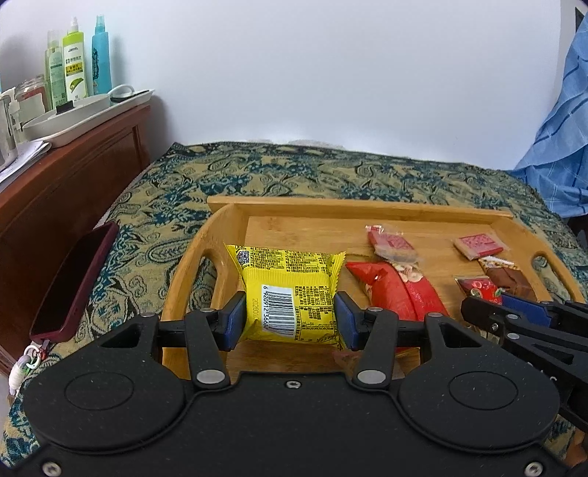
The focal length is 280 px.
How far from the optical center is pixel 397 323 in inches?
3.44

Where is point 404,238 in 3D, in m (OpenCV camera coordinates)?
(0.110, 0.007, 0.257)

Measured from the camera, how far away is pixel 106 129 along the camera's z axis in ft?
1.03

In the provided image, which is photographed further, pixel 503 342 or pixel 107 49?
pixel 107 49

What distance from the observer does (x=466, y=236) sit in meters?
0.25

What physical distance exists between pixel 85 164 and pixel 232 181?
0.21m

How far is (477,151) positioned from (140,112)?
748 millimetres

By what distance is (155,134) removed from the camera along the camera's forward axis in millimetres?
536

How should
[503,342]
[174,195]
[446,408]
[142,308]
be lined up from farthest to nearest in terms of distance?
[174,195], [142,308], [503,342], [446,408]

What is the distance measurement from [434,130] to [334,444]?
0.64 meters

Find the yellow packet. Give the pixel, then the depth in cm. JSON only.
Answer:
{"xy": [290, 290], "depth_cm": 14.8}

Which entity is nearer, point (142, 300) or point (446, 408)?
point (446, 408)

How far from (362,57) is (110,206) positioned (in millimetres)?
528

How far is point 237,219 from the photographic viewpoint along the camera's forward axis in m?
0.26

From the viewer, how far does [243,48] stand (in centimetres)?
43.6

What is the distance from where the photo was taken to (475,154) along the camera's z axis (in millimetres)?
556

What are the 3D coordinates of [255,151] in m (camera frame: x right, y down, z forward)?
(-0.066, -0.141, 0.466)

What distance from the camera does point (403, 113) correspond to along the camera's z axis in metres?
0.51
